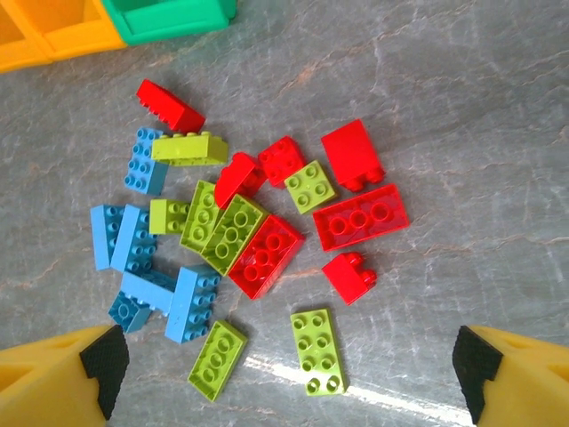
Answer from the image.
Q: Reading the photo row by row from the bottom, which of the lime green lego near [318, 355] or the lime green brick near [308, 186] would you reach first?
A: the lime green lego
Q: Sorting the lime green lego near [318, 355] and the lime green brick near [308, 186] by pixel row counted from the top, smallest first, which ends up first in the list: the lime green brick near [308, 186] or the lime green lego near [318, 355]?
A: the lime green brick
